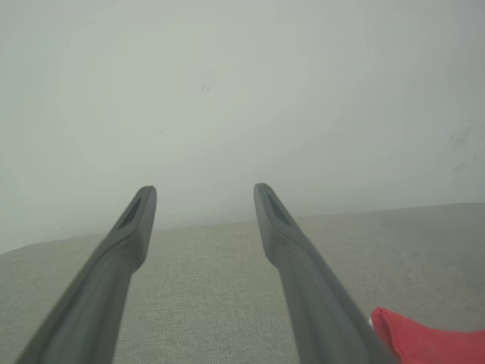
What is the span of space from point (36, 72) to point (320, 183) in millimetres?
712

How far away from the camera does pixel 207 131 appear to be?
57.3 centimetres

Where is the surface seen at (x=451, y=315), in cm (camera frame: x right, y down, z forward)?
(23.1, 14.7, 28.7)

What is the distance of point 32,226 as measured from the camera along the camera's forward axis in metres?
0.567

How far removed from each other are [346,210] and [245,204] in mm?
295

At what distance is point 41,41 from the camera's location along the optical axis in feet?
1.444

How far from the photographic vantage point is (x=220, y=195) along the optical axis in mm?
638

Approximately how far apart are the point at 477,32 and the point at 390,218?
21.78 inches

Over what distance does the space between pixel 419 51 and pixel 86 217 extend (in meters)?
0.913

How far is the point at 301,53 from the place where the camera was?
556 millimetres

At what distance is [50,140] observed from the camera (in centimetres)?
50.9

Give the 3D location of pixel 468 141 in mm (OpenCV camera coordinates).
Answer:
(644, -116, 740)

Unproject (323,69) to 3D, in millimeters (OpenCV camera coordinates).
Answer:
(187, -259, 580)

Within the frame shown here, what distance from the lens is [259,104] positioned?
577 mm

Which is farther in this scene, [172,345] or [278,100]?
[278,100]

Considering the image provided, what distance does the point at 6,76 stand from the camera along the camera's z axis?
446mm

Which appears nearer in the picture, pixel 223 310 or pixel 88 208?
pixel 223 310

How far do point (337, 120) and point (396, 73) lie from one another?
180mm

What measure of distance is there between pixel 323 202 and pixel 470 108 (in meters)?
0.476

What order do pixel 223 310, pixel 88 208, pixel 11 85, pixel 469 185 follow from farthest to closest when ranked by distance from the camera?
1. pixel 469 185
2. pixel 88 208
3. pixel 11 85
4. pixel 223 310

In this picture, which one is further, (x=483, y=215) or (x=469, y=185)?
(x=469, y=185)

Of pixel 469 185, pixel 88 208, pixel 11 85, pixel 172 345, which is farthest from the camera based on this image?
pixel 469 185

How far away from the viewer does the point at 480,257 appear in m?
0.383
